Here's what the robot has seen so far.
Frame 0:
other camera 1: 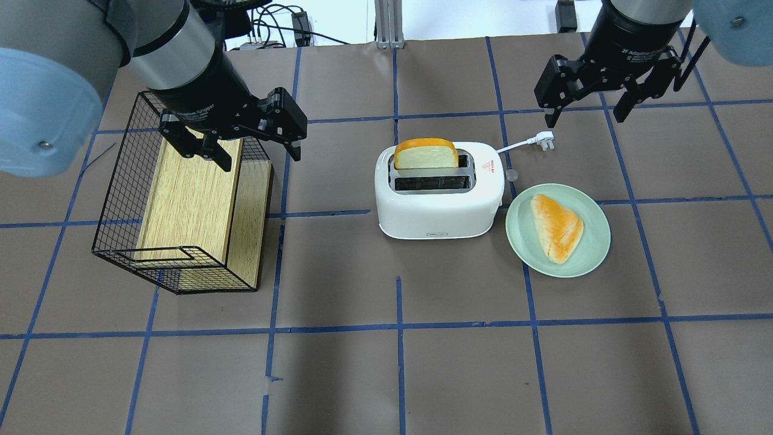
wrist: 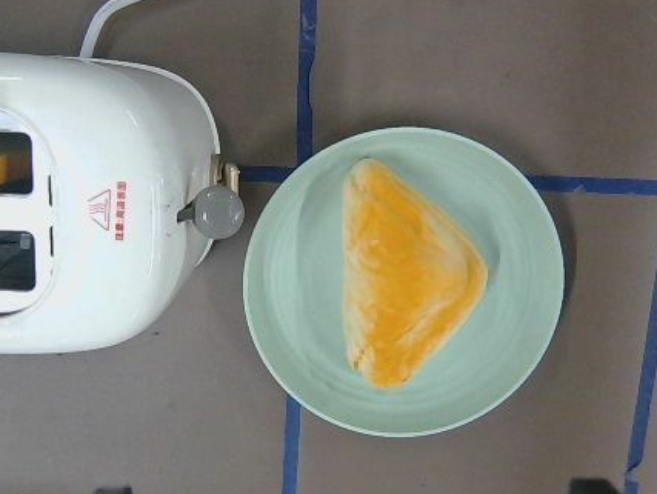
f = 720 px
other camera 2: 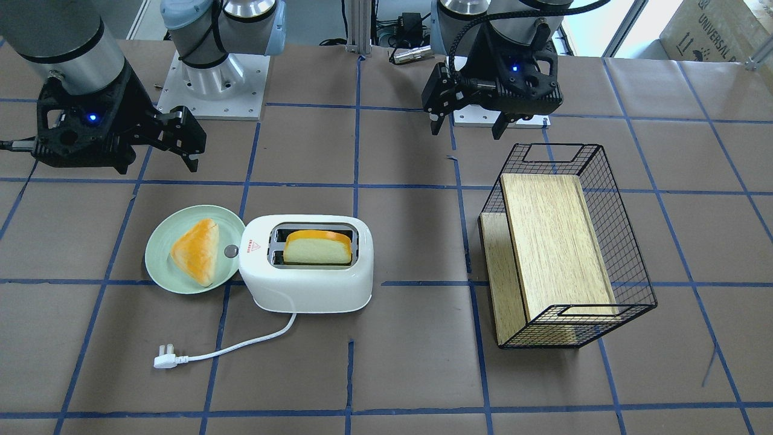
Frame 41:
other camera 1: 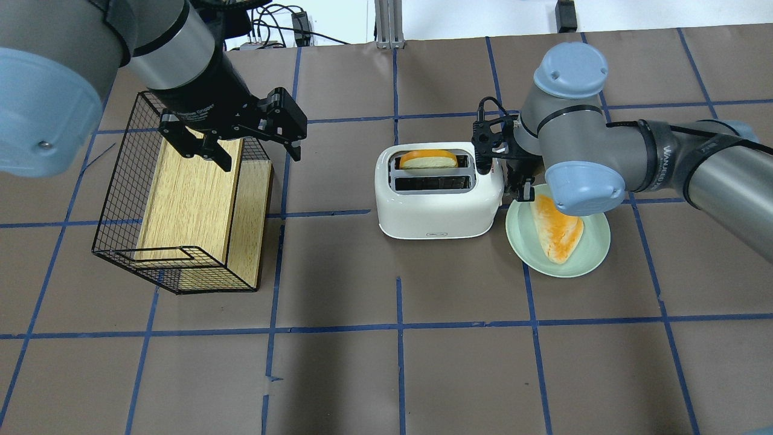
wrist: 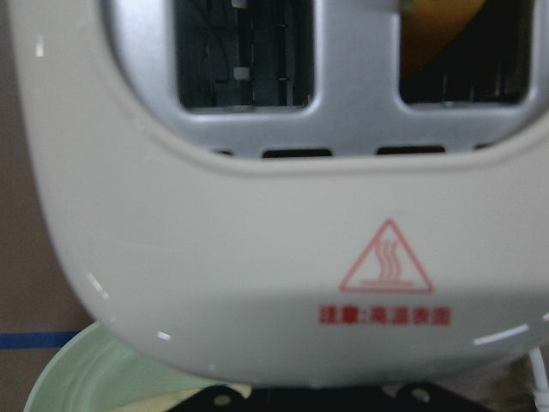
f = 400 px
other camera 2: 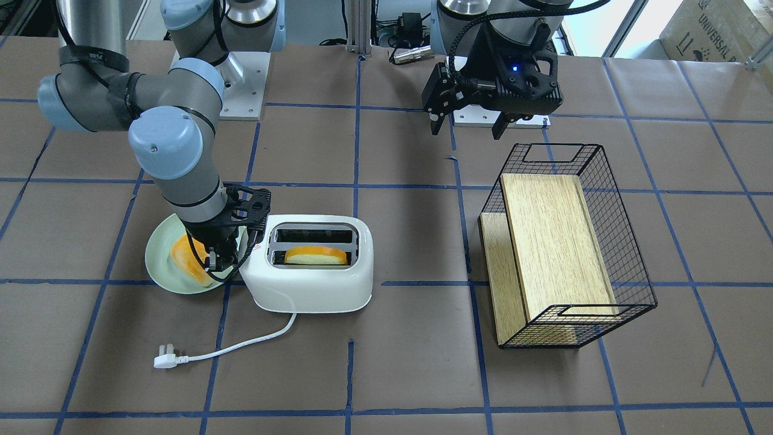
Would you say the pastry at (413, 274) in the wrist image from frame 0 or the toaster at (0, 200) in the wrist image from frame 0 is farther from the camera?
The pastry, by depth.
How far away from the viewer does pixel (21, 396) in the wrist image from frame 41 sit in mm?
About 241 millimeters.
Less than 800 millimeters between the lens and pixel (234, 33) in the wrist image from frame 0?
Yes.
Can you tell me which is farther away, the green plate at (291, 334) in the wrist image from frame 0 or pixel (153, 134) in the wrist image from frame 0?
It would be the green plate at (291, 334) in the wrist image from frame 0.
